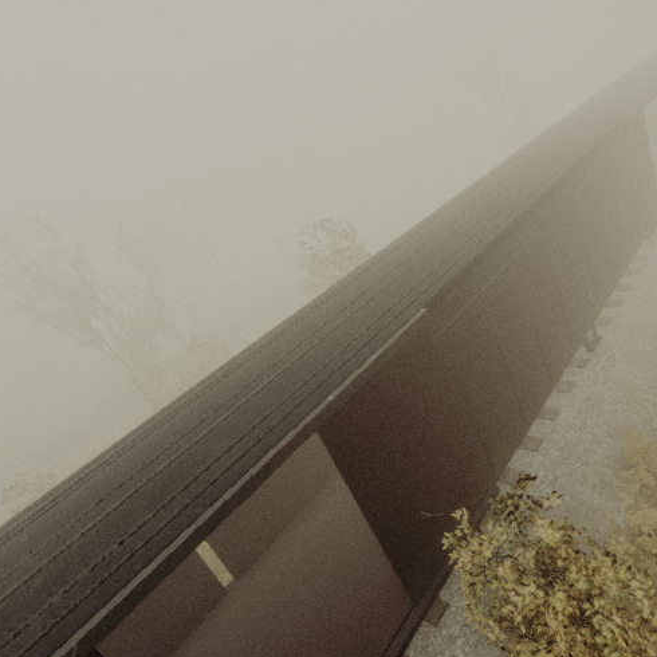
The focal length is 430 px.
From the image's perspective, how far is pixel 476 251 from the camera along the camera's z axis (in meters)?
7.36

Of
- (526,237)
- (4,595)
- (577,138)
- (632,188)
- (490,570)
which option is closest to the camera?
(4,595)

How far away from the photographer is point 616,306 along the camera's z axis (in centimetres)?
1258

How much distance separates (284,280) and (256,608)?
34952 mm

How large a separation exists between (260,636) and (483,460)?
180 inches

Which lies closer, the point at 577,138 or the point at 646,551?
the point at 646,551

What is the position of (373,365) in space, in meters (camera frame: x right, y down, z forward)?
(0.58, 0.47, 5.46)

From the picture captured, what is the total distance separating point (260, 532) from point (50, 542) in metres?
4.58

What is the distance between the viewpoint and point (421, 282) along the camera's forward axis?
6.96m

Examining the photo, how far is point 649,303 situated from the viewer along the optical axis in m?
12.3

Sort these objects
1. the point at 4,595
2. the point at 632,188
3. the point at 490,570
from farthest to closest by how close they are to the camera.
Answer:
1. the point at 632,188
2. the point at 490,570
3. the point at 4,595

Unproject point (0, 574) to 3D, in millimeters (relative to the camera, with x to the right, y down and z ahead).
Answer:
(-3257, 2448, 4335)

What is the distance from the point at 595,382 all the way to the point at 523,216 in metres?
4.92

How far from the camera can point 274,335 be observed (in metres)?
7.52

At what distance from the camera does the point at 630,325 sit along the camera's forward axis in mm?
11734

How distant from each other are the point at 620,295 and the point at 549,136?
18.0 ft

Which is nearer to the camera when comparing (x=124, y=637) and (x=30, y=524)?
(x=30, y=524)

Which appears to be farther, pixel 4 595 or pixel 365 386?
pixel 365 386

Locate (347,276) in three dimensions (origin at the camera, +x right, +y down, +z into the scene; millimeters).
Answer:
(433, -1122, 9321)

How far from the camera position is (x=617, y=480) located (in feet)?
26.4

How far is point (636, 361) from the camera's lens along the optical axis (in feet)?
34.4

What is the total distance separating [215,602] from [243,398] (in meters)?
4.66

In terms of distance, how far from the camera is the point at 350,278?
8.70 meters
